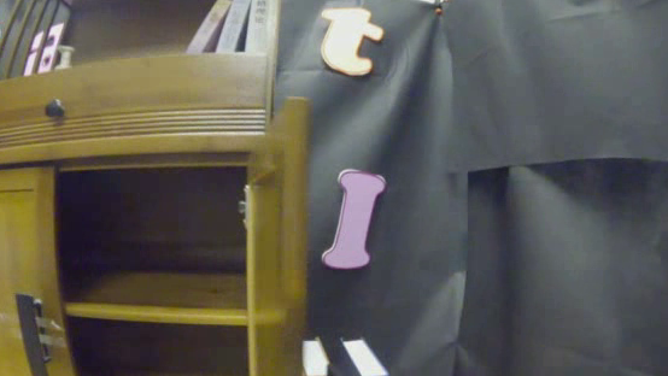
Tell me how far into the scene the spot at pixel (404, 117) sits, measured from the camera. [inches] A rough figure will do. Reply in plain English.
The spot at pixel (404, 117) has a depth from the camera of 46 inches.

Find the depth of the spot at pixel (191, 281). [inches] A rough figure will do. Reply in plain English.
The range from the camera to the spot at pixel (191, 281) is 25 inches.

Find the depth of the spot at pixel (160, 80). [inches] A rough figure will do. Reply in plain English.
Looking through the camera, the spot at pixel (160, 80) is about 18 inches away.

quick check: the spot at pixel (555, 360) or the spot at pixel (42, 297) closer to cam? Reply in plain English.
The spot at pixel (555, 360) and the spot at pixel (42, 297) differ in depth, and the closer of them is the spot at pixel (42, 297).

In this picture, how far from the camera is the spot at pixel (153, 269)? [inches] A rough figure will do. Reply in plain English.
Seen from the camera, the spot at pixel (153, 269) lies at a depth of 28 inches.

